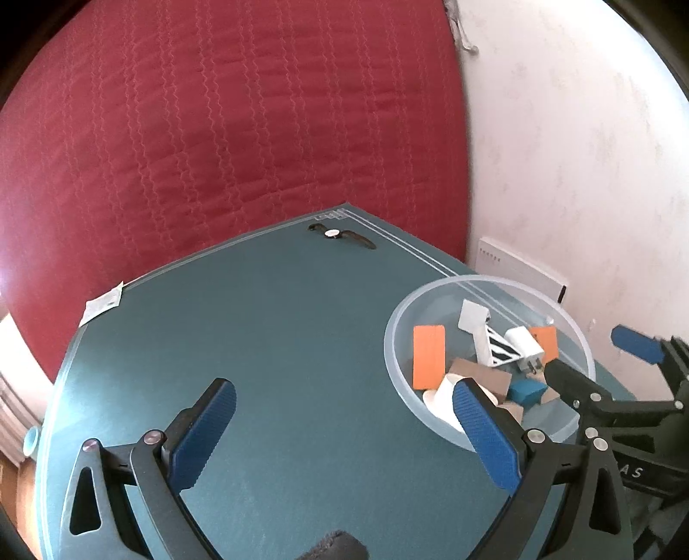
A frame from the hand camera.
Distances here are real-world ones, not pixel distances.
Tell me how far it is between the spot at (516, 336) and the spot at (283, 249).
Straight line: 42.4 centimeters.
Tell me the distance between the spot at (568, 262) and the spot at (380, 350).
Around 71.1 centimeters.
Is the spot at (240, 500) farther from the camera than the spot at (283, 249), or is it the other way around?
The spot at (283, 249), I'd say.
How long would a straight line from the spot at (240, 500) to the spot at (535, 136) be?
I'd say 96.3 centimeters.
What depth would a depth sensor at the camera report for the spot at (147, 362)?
I'd estimate 28.7 centimeters.
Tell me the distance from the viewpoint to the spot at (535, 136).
50.4 centimeters or so.
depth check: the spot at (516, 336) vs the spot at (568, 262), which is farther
I'd go with the spot at (568, 262).
